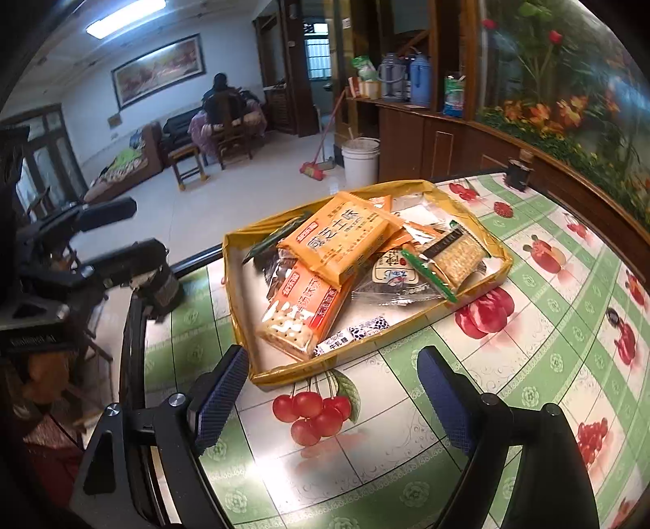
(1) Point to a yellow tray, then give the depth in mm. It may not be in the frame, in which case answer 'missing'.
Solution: [494, 242], 249mm
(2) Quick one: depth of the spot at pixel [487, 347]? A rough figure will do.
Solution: Close to 200mm.
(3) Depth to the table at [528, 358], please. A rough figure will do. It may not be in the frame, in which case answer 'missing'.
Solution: About 182mm from the camera.
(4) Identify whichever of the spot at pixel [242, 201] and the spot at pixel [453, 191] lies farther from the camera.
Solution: The farther one is the spot at pixel [242, 201].
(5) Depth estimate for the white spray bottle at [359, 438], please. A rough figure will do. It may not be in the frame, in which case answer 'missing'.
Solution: missing
